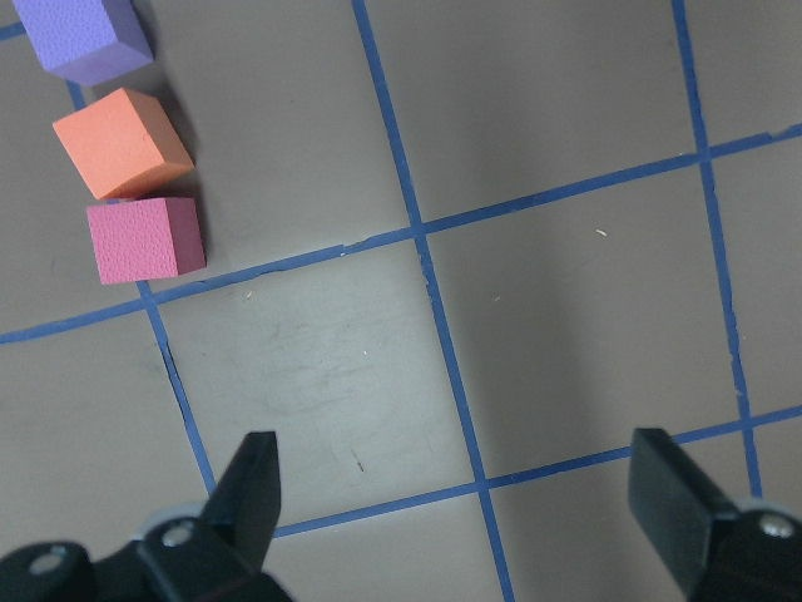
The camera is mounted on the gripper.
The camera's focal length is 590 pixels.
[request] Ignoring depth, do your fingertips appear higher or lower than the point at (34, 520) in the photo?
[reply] Higher.
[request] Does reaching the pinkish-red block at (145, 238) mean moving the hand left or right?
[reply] Left.
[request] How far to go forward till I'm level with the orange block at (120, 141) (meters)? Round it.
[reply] About 0.29 m.
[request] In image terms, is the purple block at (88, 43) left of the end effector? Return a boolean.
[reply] True
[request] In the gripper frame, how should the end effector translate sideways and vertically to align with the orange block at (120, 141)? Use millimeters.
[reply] Left 230 mm; up 96 mm.
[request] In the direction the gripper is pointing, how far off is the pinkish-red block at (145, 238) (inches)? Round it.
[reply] About 11 in.
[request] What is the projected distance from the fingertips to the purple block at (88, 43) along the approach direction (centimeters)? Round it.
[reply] About 29 cm.
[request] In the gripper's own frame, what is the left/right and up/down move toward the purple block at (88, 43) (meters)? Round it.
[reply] Left 0.25 m; up 0.16 m.
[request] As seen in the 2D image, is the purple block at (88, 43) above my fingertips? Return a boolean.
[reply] True.
